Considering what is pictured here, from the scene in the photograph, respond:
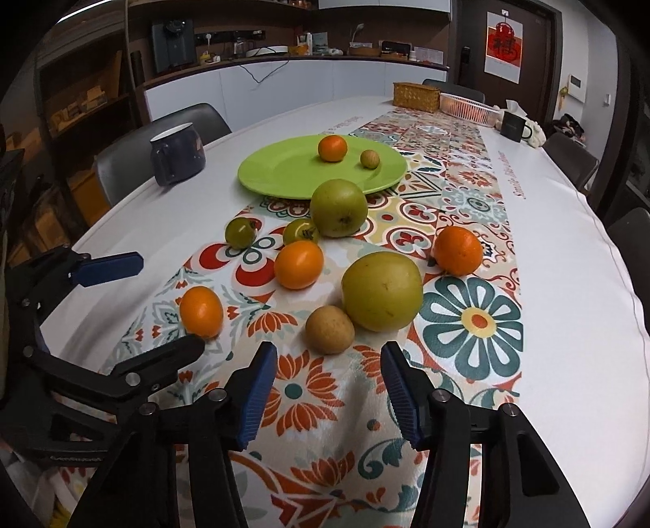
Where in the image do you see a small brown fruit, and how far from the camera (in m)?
(330,329), 0.134 m

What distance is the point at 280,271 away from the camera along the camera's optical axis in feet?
0.543

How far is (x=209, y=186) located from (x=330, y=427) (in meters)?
0.329

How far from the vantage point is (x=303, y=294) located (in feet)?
0.583

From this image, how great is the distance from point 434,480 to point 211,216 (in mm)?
290

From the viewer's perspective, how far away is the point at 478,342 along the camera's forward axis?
0.475 feet

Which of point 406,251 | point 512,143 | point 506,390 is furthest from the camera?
point 512,143

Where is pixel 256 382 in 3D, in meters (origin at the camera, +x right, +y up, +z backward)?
(-0.027, -0.039, -0.086)

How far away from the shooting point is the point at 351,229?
0.671ft

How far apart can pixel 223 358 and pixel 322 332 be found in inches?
2.67

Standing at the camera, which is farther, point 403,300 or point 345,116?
point 345,116

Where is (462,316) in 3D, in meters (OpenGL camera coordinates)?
(0.095, -0.026, -0.160)

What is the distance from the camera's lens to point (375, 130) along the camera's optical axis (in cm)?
46.1

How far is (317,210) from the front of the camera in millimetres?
193

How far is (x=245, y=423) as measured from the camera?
6.7cm

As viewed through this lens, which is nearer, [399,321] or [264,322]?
[399,321]

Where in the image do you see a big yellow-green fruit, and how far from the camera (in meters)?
(382, 297), 0.127 meters

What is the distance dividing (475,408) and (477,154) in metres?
0.506

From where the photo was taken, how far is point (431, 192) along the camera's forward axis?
0.274m

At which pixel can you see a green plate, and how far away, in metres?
(284,171), 0.306 metres
